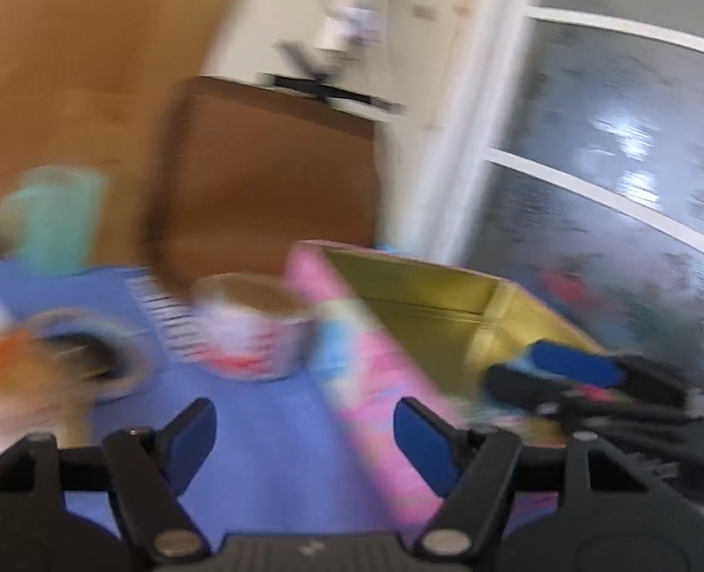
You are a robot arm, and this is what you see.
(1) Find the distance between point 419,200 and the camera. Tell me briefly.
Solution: 0.779 m from the camera.
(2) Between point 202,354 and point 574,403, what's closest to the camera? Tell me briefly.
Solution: It looks like point 574,403 is nearer.
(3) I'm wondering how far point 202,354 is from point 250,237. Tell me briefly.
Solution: Estimated: 0.273 m.
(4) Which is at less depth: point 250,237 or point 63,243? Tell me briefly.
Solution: Point 63,243 is in front.
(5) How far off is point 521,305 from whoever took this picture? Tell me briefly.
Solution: Looks like 0.560 m.
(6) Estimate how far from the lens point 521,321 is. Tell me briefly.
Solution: It's 0.559 m away.
